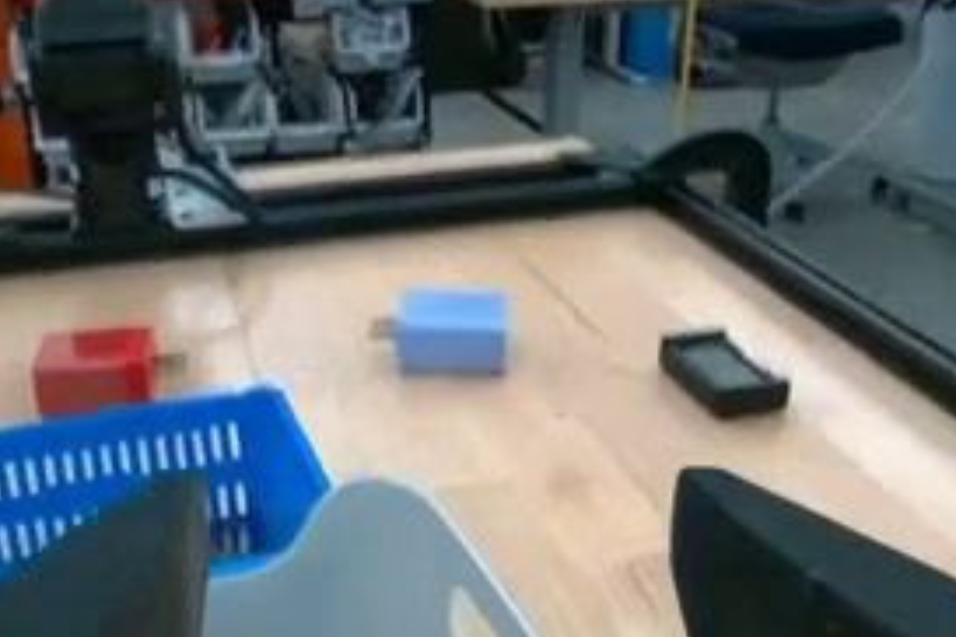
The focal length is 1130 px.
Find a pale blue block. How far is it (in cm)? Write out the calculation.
Position in the image: (453, 334)
Edges: (390, 332), (509, 332)
Size in the image = 509 − 390 = 119 px
Real size ≈ 5.8 cm
Depth = focal length × real size ÷ size in the image = 1130 × 5.8 ÷ 119 = 55.1 cm
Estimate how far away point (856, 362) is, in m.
0.54
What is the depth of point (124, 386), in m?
0.53
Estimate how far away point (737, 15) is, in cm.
298.8
